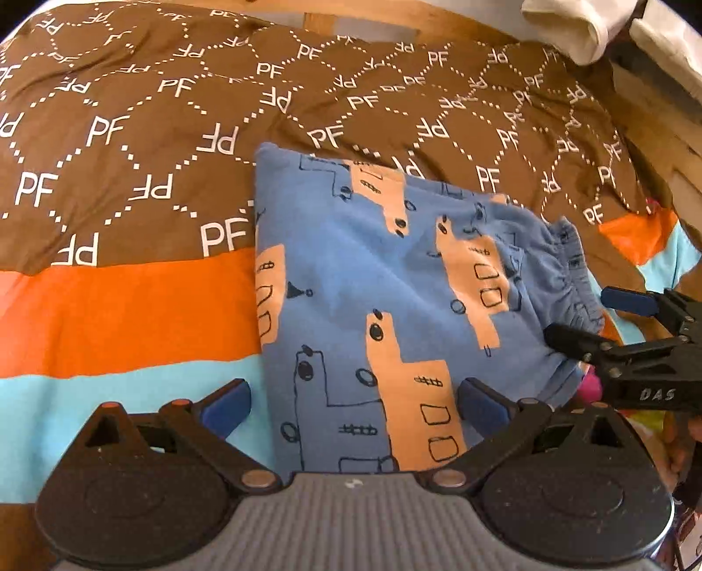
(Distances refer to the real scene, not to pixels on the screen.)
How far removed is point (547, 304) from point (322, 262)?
141mm

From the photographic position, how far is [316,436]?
124 millimetres

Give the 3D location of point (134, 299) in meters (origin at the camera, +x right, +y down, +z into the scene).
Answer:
(-0.122, -0.003, 0.152)

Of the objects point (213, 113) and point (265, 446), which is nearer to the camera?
point (265, 446)

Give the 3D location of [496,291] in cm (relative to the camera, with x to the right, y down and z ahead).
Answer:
(8.2, -0.8, 17.8)

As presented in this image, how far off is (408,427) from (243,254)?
0.445 ft

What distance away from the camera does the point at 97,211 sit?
0.529 ft

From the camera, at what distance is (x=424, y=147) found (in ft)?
0.842

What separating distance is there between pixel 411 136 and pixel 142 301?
0.245 metres

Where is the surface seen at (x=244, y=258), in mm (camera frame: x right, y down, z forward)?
(-66, -28, 188)

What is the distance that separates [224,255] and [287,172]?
0.212 feet

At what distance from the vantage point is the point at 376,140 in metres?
0.254

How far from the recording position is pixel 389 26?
375 mm

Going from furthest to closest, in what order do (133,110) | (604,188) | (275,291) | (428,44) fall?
(428,44) → (604,188) → (133,110) → (275,291)

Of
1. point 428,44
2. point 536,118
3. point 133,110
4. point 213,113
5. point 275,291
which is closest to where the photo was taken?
point 275,291

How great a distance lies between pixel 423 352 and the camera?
15.1cm

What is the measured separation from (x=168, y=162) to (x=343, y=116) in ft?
0.523

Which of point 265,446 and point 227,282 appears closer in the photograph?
point 265,446

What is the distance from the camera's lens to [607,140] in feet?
0.978

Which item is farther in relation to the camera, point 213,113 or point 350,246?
point 213,113

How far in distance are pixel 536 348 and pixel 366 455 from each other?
0.386 feet

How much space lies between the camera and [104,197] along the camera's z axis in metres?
0.166

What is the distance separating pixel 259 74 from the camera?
0.292m
